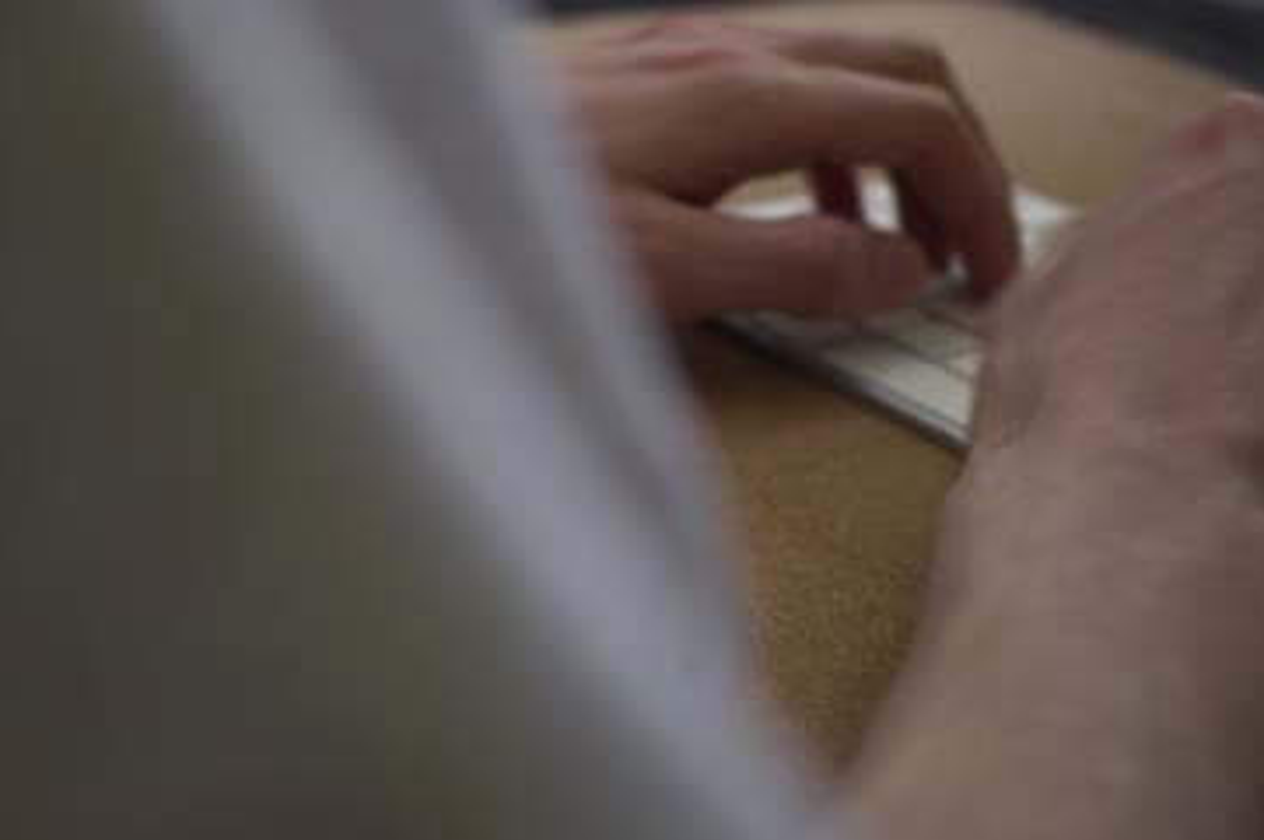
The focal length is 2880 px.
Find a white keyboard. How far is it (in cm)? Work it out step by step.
Location: (905, 341)
Endpoints: (740, 334), (1069, 215)
Size in pixels = √((1069 - 740)² + (334 - 215)²) = 350 px
Real size ≈ 13.0 cm
Depth = focal length · real size / size in pixels = 2880 · 13.0 / 350 = 107.0 cm
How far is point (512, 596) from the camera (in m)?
0.587
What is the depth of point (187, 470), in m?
0.580
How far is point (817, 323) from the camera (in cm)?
109.8
